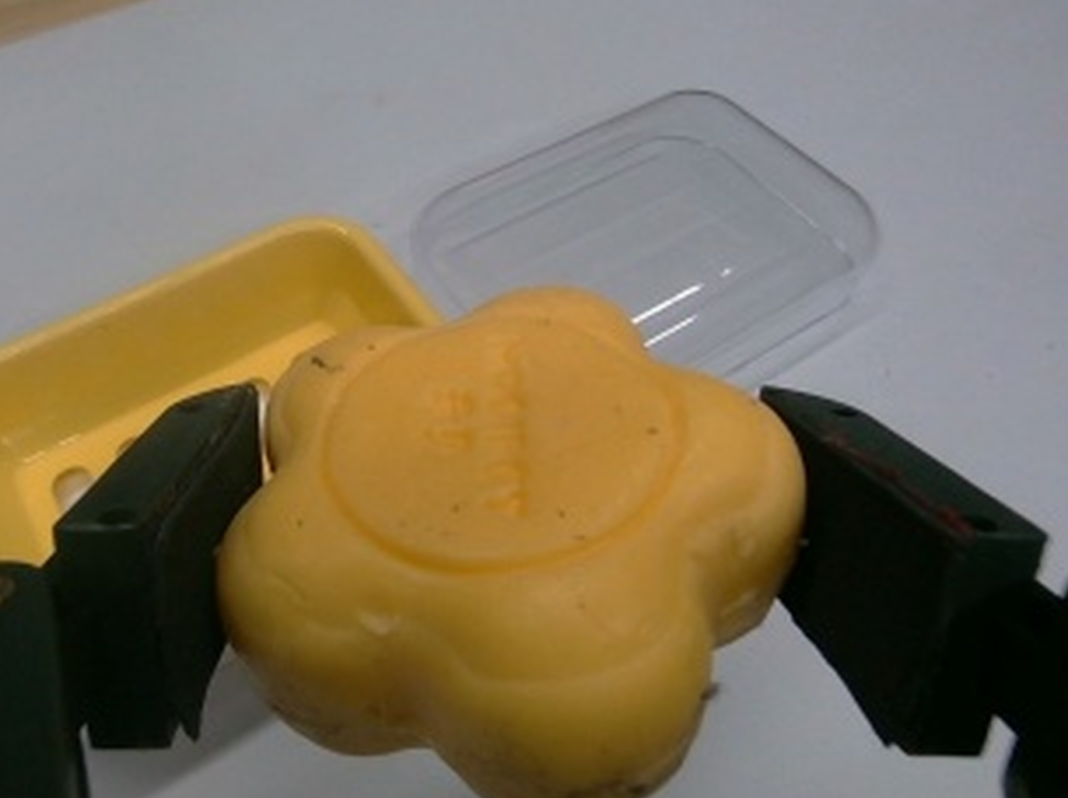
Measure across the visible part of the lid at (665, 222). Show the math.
True size ≈ 13.0 cm
Edge pixels: (482, 177), (859, 271)
Apparent size = √((859 - 482)² + (271 - 177)²) = 389 px
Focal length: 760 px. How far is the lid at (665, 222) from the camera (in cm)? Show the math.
Depth = focal length × true size / apparent size = 760 × 13.0 / 389 = 25.4 cm
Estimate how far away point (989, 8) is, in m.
0.332
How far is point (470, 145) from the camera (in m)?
0.284
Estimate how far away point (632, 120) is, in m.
0.291
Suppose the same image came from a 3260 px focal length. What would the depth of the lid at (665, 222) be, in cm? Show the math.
Depth = focal length × true size / apparent size = 3260 × 13.0 / 389 = 108.9 cm
